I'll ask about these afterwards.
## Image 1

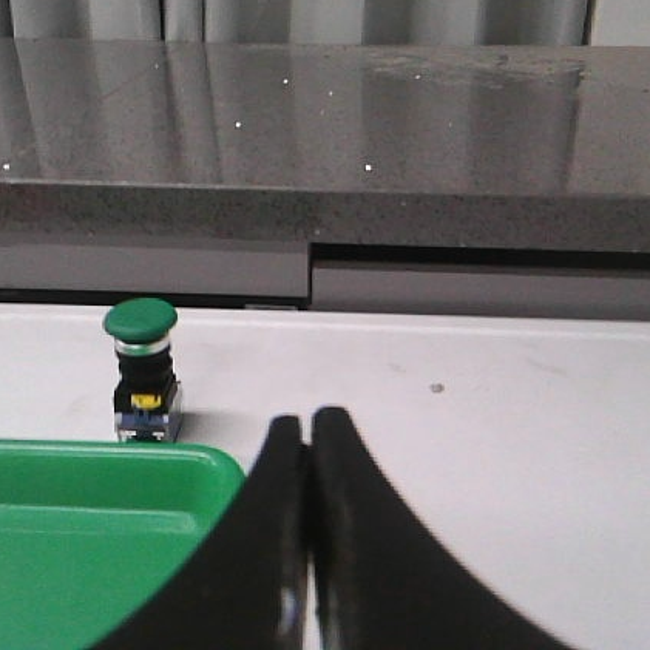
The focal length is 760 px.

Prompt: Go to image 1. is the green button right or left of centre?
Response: left

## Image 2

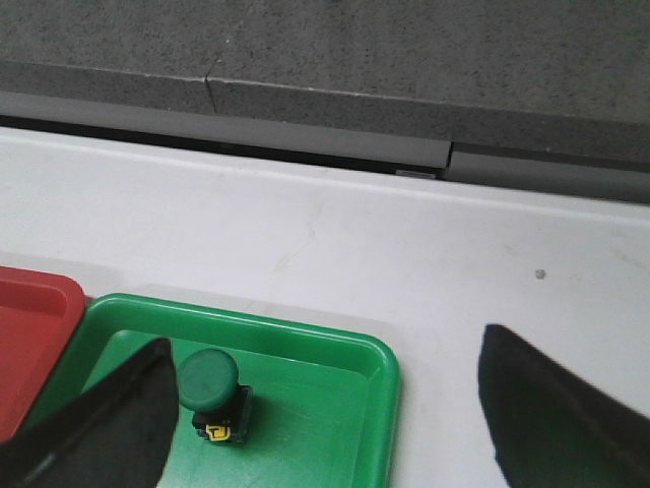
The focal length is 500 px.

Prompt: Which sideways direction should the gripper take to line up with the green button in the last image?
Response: left

